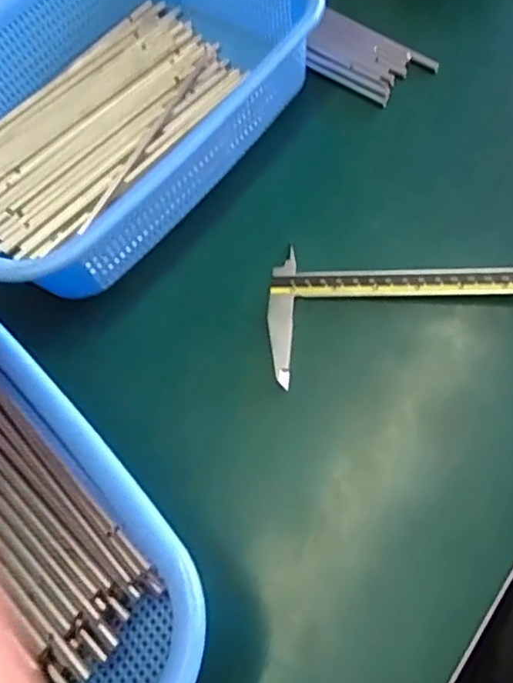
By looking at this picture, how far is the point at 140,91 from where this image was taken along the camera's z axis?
17.56 inches

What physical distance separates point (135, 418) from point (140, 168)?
165 mm

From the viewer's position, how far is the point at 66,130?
44.5cm

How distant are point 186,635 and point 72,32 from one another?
426 mm

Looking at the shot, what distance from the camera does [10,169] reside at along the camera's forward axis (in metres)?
0.437

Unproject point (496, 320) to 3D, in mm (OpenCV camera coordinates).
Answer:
(144, -15, 342)

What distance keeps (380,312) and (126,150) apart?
21.4cm

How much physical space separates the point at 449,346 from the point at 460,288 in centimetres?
3.5

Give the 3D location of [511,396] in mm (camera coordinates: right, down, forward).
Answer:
(146, 28, 330)

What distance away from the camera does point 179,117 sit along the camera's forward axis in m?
0.427

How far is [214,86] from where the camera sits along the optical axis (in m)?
0.429

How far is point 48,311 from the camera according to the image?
15.53 inches

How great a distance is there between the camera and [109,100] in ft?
1.475

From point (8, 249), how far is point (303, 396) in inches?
8.39

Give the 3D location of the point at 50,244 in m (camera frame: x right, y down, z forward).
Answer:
(-0.127, -0.067, 0.400)

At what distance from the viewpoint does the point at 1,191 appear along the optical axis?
429 mm

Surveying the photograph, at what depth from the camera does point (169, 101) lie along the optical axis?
1.432ft

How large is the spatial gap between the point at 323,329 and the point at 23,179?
237 mm
